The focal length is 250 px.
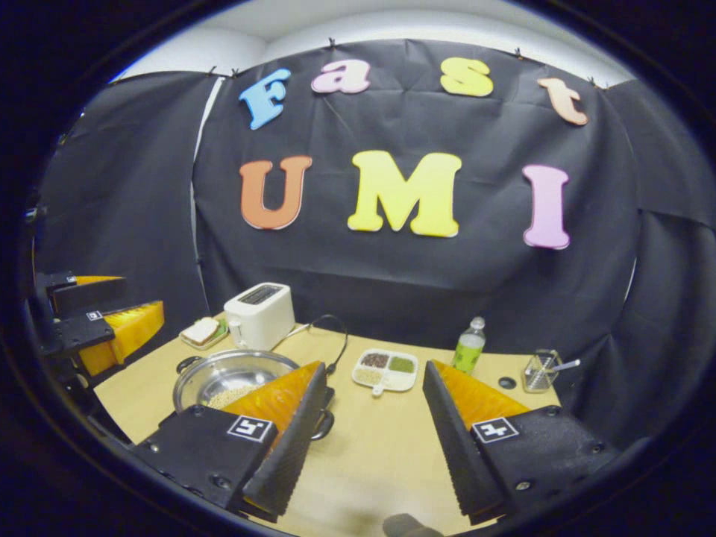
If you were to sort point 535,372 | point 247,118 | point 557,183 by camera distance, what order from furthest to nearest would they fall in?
point 247,118 > point 557,183 > point 535,372

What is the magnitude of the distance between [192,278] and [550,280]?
4.526ft

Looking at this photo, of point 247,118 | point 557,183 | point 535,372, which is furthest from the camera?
point 247,118

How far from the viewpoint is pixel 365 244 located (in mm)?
781

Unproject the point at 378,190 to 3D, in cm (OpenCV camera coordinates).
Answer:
(6.4, -29.0, 74.4)

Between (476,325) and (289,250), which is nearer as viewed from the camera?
(476,325)

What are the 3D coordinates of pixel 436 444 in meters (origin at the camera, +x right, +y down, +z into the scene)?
(0.148, 0.396, 0.330)

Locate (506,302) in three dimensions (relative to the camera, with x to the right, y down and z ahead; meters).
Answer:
(0.501, 0.129, 0.693)

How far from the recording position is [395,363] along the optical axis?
1.922 feet

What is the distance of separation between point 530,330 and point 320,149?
3.482ft

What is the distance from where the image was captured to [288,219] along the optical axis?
32.03 inches

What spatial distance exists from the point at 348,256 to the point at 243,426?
745mm

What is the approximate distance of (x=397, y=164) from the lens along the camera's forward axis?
0.718 m

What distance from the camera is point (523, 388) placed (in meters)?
0.450

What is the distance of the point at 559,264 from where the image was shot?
59.9cm

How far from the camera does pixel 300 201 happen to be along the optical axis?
79.0 centimetres

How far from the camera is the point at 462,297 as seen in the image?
734 millimetres

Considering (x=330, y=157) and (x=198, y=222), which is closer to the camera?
(x=330, y=157)

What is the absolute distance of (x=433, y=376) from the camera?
119mm

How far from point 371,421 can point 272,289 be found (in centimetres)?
51.5

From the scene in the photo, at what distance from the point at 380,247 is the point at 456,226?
0.259m

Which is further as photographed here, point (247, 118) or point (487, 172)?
point (247, 118)

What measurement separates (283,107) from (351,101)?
0.928 feet
